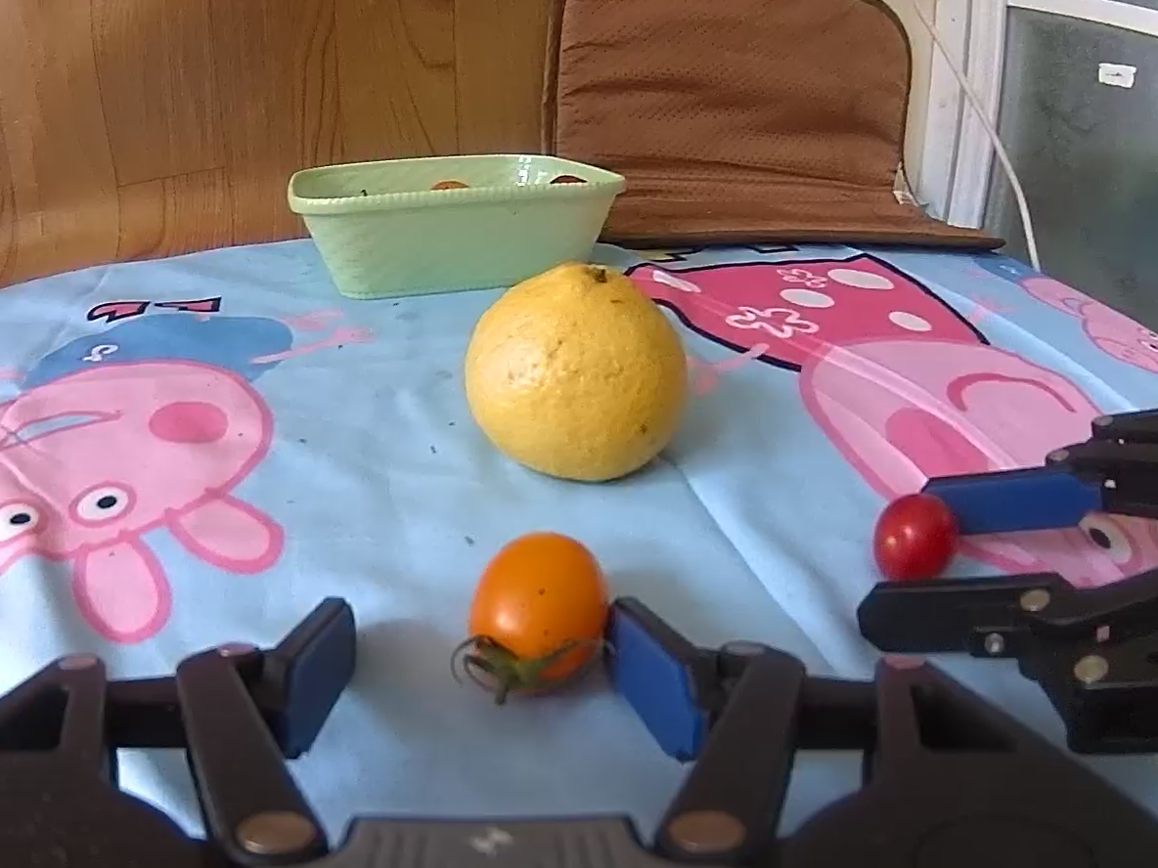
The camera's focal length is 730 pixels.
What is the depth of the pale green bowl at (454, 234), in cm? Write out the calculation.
Real span ~ 15.2 cm
Edges: (310, 236), (609, 210)
Apparent span = sqrt((609 - 310)**2 + (236 - 210)**2) = 300 px
Distance from the camera = focal length * real span / apparent span = 730 * 15.2 / 300 = 37.0 cm
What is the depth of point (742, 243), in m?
0.446
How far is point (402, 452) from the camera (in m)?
0.233
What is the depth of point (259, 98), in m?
0.479
